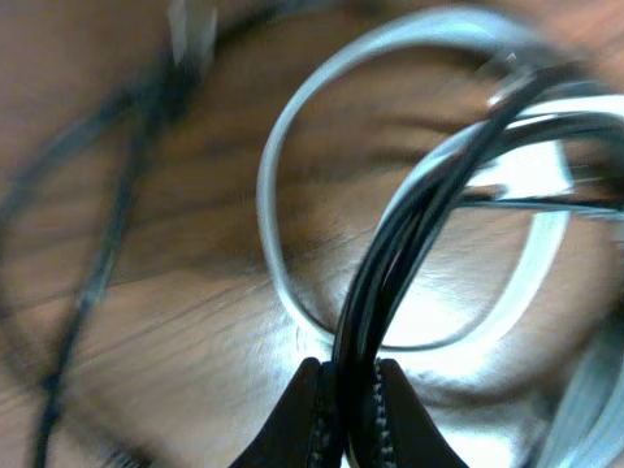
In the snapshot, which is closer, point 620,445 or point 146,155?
point 146,155

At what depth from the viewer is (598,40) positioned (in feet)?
0.376

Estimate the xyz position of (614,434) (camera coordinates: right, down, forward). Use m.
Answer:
(0.105, 0.070, 0.137)

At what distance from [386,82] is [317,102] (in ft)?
0.065

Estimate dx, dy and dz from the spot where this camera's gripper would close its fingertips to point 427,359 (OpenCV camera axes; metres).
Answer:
(0.028, 0.006, 0.037)

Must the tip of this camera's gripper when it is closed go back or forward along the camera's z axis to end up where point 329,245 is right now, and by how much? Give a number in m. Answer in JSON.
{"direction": "forward", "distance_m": 0.029}

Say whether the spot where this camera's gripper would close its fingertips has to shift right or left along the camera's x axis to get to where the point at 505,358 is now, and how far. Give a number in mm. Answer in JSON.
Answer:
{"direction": "right", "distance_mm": 55}

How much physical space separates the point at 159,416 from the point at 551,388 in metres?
0.127

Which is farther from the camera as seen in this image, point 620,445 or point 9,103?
point 620,445

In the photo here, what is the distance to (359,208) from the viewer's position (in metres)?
0.122

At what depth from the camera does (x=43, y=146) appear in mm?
116

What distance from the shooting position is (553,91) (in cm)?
11.5

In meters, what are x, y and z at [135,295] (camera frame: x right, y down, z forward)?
(-0.050, 0.018, 0.125)

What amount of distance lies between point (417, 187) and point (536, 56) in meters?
0.051

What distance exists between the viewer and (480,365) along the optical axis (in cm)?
13.3

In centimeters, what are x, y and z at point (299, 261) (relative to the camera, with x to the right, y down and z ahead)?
(-0.3, 0.8, 12.5)

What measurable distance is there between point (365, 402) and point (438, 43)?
0.095 meters

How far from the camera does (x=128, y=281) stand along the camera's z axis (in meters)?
0.124

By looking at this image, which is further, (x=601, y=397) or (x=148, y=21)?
(x=601, y=397)

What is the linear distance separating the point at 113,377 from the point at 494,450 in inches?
4.94

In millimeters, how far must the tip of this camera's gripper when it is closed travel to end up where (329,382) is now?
8

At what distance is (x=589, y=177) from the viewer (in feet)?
0.398

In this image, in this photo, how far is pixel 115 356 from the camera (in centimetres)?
12.9

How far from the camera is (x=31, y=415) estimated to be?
13.1 centimetres
